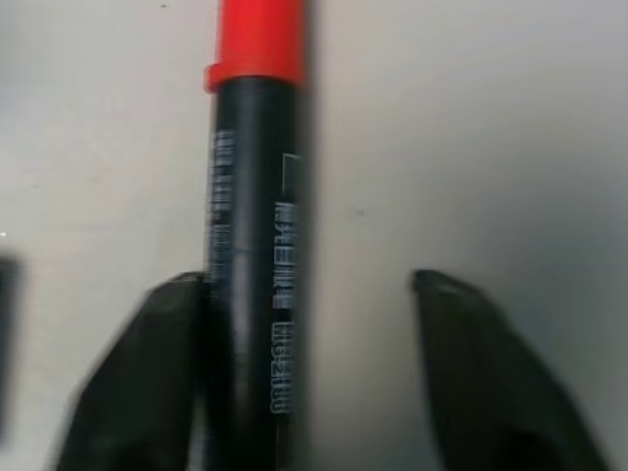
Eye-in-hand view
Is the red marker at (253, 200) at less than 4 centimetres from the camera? no
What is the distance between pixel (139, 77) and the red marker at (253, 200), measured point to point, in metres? Roughly 0.043 metres in a straight line.
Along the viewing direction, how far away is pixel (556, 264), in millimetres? Roughly 121 millimetres from the viewpoint.
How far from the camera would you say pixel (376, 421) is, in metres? Its depth is about 0.117 metres.
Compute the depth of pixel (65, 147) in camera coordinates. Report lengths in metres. Estimated at 0.121 metres.
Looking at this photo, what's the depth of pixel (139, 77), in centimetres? I'd estimate 12.3 centimetres.
